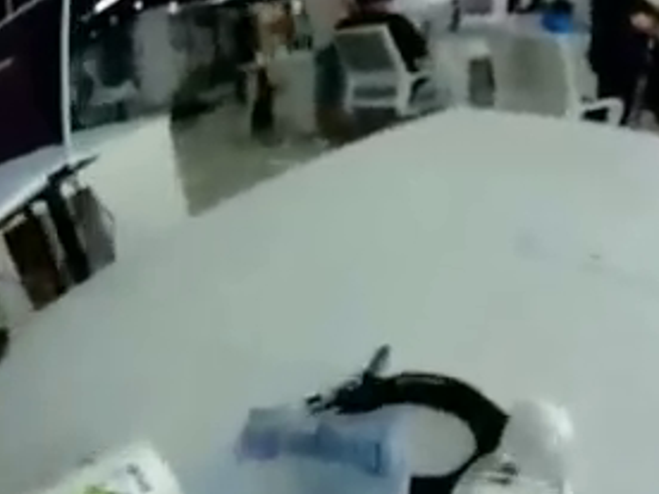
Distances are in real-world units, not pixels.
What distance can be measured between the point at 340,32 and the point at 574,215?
2716mm

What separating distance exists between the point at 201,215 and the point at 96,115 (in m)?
4.67

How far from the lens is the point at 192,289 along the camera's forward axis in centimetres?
49.0

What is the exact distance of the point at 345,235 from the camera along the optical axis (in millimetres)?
534

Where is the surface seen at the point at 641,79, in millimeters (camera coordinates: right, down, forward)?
(1466, -936, 2116)

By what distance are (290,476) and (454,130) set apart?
31.42 inches

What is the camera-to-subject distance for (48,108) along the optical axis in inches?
22.89

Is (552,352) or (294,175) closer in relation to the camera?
(552,352)

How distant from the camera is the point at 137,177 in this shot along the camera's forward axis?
1918 mm

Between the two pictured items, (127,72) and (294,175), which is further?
(127,72)

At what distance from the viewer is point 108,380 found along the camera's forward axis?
38.1cm

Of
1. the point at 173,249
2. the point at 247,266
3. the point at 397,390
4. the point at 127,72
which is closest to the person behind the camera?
the point at 397,390

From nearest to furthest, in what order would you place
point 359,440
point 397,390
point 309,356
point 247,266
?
point 359,440
point 397,390
point 309,356
point 247,266

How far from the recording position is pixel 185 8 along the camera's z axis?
474.7cm

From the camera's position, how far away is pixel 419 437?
0.869 feet

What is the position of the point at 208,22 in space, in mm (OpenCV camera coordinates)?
(-1346, -2372, 4863)

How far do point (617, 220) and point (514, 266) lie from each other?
0.529 feet

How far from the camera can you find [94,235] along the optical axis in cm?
179.1

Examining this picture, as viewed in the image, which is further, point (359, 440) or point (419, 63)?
point (419, 63)

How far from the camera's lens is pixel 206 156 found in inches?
169.69

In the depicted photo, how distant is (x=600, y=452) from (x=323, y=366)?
18.9cm

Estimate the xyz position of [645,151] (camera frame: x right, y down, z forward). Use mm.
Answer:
(499, -184, 709)

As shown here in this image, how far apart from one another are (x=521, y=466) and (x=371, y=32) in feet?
9.32
